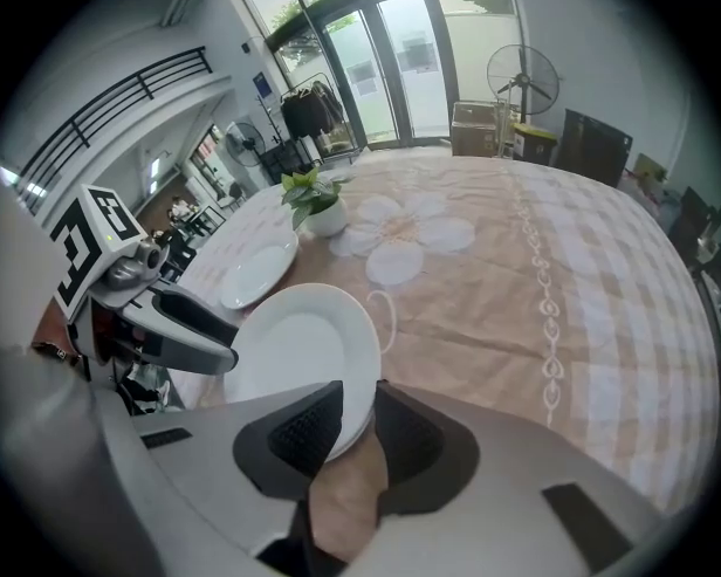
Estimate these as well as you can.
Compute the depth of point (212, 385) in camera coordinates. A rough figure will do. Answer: About 159 mm.
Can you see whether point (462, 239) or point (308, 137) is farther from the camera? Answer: Point (308, 137).
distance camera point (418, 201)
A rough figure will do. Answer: About 225 mm.
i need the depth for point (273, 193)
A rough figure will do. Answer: About 475 mm.
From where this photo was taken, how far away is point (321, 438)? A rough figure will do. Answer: About 76 mm.
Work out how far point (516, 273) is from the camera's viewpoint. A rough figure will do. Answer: About 127 mm.
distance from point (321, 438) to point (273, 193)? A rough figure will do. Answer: About 603 mm.
